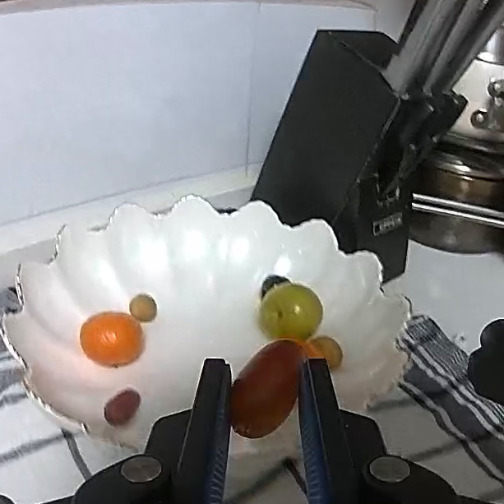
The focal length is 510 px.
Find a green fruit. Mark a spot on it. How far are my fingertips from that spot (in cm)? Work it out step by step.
Where the fingertips would meet: at (263, 377), depth: about 13.1 cm
Green fruit: at (290, 307), depth: about 37.8 cm
Forward = object depth - fingertip depth = 37.8 - 13.1 = 24.7 cm
Right of the fingertips: about 2.0 cm
Down from the fingertips: about 1.2 cm
Distance = sqrt(forward^2 + right^2 + down^2) = sqrt(24.7^2 + 2.0^2 + 1.2^2) = 24.8 cm
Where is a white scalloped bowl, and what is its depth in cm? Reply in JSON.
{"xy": [203, 262], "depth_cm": 45.6}
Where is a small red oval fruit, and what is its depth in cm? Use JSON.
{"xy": [262, 399], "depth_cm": 11.8}
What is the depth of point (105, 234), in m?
0.422
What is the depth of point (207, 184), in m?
0.544
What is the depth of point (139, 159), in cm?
48.4
